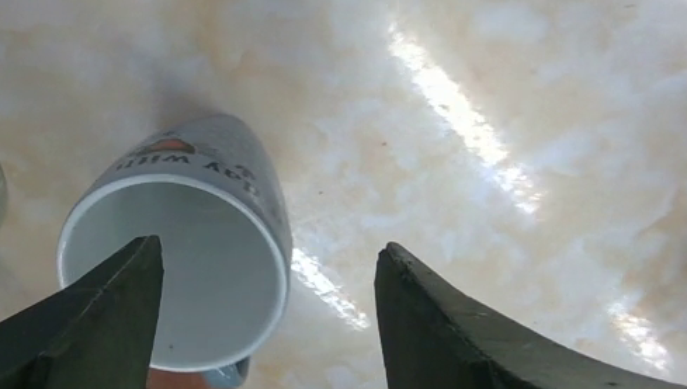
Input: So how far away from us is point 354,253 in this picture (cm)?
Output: 27.0
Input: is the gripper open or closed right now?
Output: it's open
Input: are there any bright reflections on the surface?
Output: yes, a few shiny streaks of glare
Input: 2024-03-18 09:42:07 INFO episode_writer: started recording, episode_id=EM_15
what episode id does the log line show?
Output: EM_15
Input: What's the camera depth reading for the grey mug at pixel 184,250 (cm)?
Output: 18.4
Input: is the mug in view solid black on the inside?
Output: no, the inside of the mug is a pale whitish grey.
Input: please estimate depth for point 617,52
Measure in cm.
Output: 23.6
